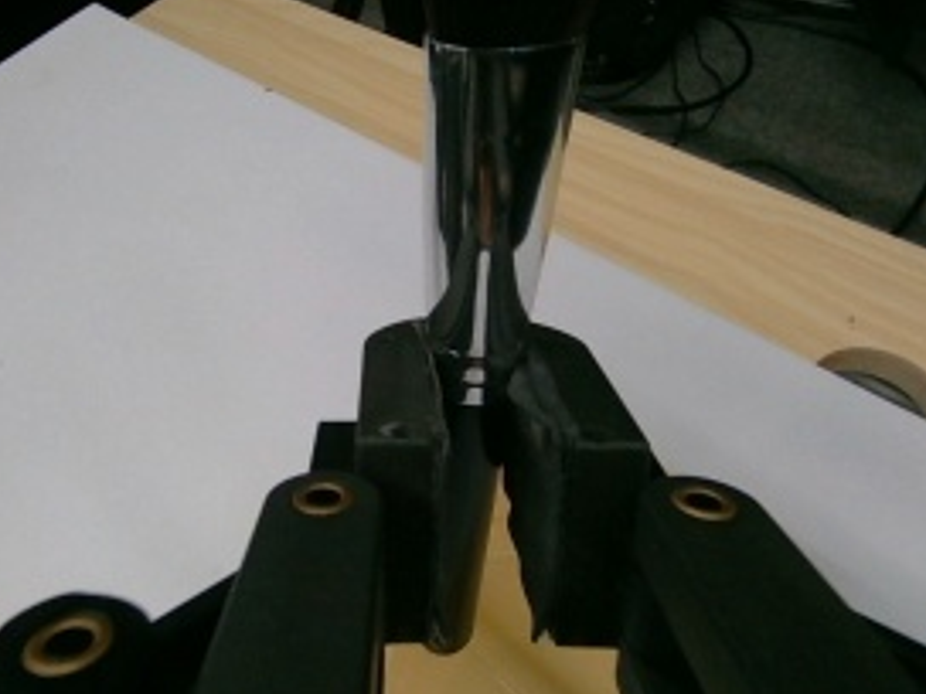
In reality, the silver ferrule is 1.4 cm wide.
